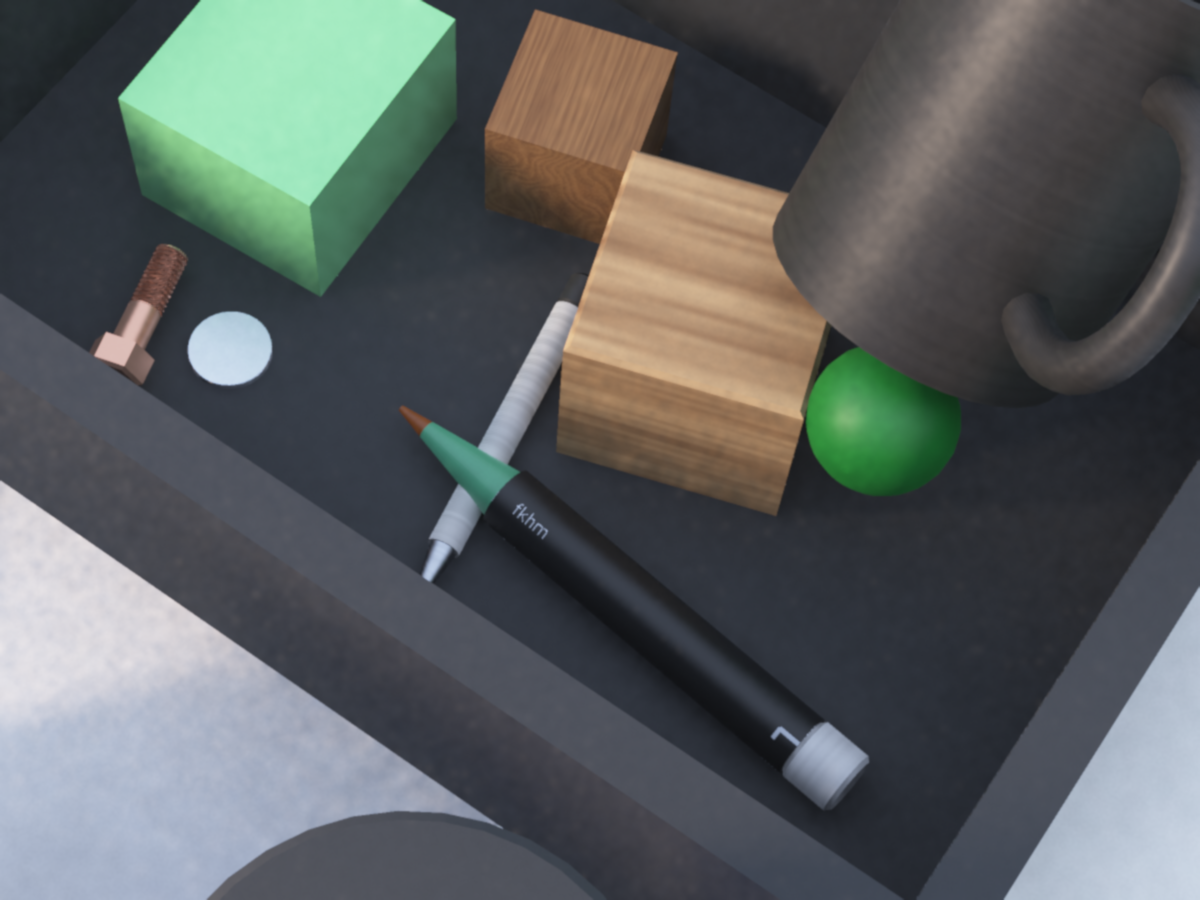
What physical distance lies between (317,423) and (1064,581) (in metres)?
0.171

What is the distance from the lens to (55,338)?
1.517 ft

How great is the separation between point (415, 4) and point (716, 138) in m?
0.083

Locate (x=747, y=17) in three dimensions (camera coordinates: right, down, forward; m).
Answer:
(0.035, -0.102, 0.561)

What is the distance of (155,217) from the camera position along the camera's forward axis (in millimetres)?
558

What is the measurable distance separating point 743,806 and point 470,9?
24.2 cm

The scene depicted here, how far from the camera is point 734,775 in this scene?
0.506 metres

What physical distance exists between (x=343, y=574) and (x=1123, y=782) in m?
0.182

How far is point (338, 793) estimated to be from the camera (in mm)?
503

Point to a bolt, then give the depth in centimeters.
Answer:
[141, 316], 53.5 centimeters

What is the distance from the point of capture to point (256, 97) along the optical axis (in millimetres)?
525

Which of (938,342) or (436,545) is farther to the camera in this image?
(436,545)

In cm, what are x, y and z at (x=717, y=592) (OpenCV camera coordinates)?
(2.6, 3.1, 52.4)

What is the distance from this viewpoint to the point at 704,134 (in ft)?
1.885

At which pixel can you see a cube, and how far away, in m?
[691,339], 0.492 m

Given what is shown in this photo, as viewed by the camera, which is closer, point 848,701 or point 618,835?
point 618,835

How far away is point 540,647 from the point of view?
20.33 inches

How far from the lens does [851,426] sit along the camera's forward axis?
1.558 ft

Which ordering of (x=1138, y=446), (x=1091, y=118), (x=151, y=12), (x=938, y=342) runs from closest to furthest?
(x=1091, y=118) < (x=938, y=342) < (x=1138, y=446) < (x=151, y=12)
